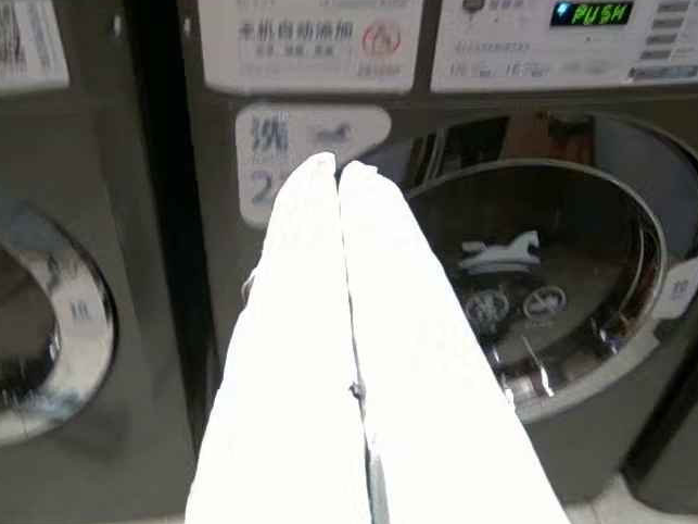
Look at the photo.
Query: Which one is farther, camera-wise: the spot at pixel column 572, row 146 or the spot at pixel column 24, row 411?
(A) the spot at pixel column 24, row 411
(B) the spot at pixel column 572, row 146
Result: (A)
Query: Which one is farther, camera-wise: the spot at pixel column 77, row 129 or the spot at pixel column 589, row 426?
(A) the spot at pixel column 589, row 426
(B) the spot at pixel column 77, row 129
Result: (A)
Query: Which one is farther, camera-wise: the spot at pixel column 560, row 200 or the spot at pixel column 623, row 384?
(A) the spot at pixel column 560, row 200
(B) the spot at pixel column 623, row 384
Result: (B)
